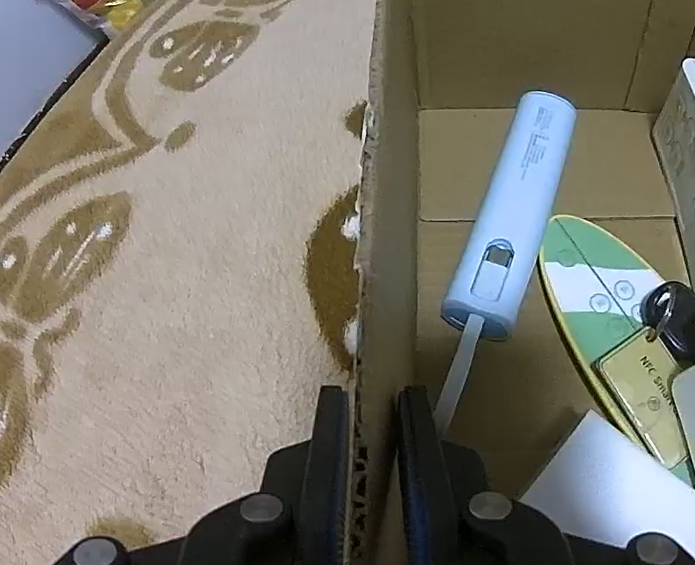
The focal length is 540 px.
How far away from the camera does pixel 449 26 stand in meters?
0.214

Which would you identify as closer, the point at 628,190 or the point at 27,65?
the point at 628,190

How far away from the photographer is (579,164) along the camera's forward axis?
230 mm

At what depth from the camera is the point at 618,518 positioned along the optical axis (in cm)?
13.6

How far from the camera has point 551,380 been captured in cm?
18.8

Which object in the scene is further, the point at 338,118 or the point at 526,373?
the point at 338,118

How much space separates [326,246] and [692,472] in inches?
6.98

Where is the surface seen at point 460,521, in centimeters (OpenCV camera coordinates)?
(1.7, 3.7, 7.6)

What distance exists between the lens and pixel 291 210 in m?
0.257

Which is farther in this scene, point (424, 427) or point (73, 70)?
point (73, 70)

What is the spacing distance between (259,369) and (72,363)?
103 millimetres

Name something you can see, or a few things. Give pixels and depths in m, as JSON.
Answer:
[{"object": "pale blue tube", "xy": [510, 218], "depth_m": 0.193}, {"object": "green oval board", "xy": [588, 286], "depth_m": 0.197}]

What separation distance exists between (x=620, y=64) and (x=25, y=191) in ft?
1.242

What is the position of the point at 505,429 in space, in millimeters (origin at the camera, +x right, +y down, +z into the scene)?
(56, 53, 183)

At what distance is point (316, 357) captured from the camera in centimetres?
21.5

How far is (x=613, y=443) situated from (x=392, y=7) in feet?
0.507

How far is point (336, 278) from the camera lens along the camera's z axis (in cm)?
23.2

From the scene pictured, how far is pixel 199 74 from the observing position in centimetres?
35.1
